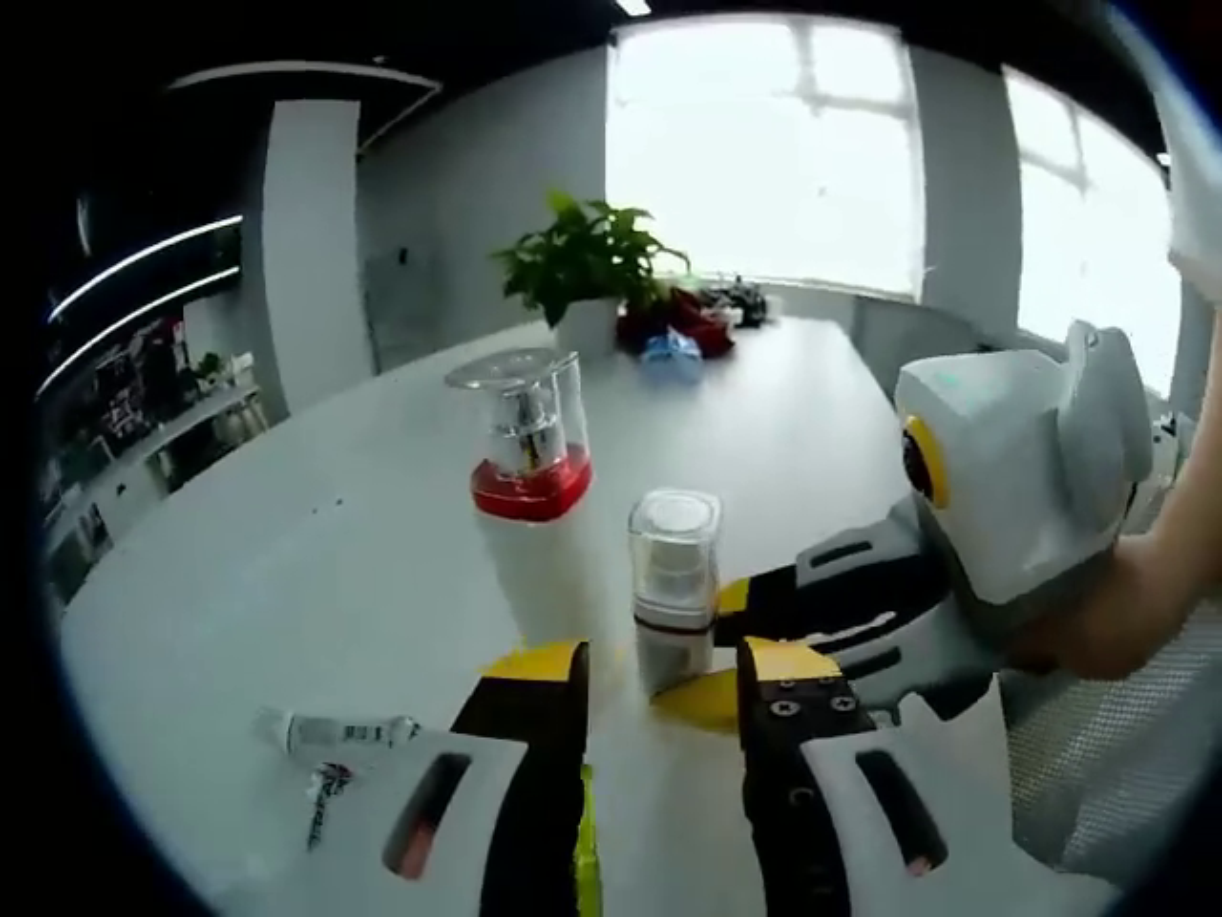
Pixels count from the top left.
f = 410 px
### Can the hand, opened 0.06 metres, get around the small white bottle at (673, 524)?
Yes.

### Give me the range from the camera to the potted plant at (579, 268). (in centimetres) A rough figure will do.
68 centimetres.

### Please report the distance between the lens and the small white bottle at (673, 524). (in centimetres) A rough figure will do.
12 centimetres.

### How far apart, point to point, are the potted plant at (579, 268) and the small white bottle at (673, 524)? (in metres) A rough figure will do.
0.69 metres.

